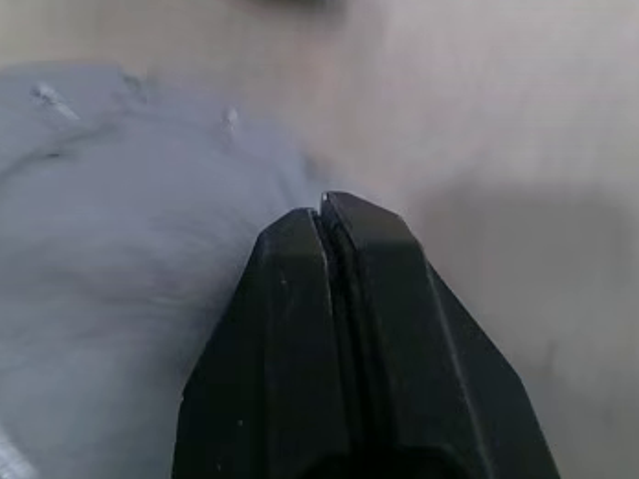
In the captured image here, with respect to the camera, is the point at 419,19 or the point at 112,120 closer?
the point at 112,120

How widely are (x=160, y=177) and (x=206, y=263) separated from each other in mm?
15

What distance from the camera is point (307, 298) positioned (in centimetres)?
7.0

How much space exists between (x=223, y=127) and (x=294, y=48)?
0.301 ft

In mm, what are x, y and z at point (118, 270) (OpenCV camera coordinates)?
(-26, 4, 93)

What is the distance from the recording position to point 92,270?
9.2cm

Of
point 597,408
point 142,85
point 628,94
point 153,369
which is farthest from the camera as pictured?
point 628,94

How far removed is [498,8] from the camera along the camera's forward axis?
0.666 ft

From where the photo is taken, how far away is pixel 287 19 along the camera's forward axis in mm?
197

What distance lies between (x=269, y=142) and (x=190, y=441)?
0.056 m

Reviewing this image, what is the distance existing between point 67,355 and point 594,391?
0.109m

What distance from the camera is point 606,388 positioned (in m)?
0.153

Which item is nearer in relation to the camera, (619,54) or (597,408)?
(597,408)

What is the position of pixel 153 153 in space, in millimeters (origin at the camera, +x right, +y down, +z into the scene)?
(-24, -13, 102)

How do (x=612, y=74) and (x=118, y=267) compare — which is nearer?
(x=118, y=267)

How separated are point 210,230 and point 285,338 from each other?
0.112 ft

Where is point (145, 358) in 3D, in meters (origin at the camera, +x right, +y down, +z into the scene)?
(-0.021, 0.014, 0.088)

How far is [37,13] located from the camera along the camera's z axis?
190 millimetres

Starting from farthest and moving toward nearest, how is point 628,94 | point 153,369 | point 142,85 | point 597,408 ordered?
point 628,94 → point 597,408 → point 142,85 → point 153,369

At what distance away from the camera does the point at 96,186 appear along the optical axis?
0.099m

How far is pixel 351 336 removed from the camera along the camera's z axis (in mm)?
70

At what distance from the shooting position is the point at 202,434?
0.062m
